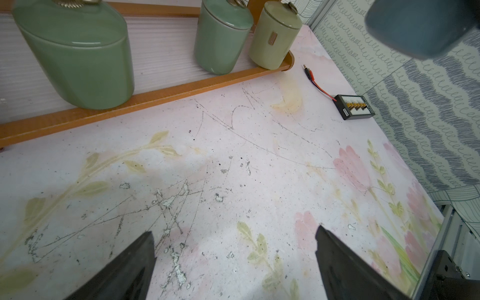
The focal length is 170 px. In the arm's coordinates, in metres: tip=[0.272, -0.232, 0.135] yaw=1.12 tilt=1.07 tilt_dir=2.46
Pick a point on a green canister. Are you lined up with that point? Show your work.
Green canister: pixel (225, 19)
Spot straight below the gripper: (195, 249)
Error right in the picture ~ -0.012 m (measured in the arm's xy plane; from this camera angle, the point appears right of the landing spot)
Error up in the picture ~ 0.252 m
Picture right, in the arm's axes = (cos(yaw), sin(yaw)) = (cos(1.12), sin(1.12)) = (0.436, 0.900)
Picture up, in the arm's axes = (-sin(yaw), cos(yaw)) = (-0.900, 0.436)
Move = error right * picture right + error up * picture up = -0.012 * (0.436, 0.900) + 0.252 * (-0.900, 0.436) = (-0.232, 0.099) m
New position = tip + move = (0.272, -0.232) + (-0.232, 0.099) = (0.040, -0.133) m
Distance to move = sqrt((-0.232)**2 + 0.099**2) = 0.252 m
Lined up (within 0.02 m)? 0.252 >= 0.02, so no
